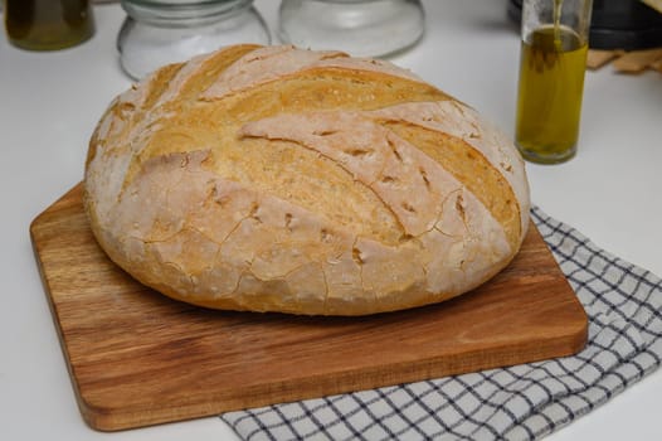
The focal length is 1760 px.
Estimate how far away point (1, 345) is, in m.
1.069
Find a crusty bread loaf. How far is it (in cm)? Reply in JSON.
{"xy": [303, 185], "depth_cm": 102.9}
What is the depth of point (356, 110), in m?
1.061
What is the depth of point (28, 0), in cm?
136.9
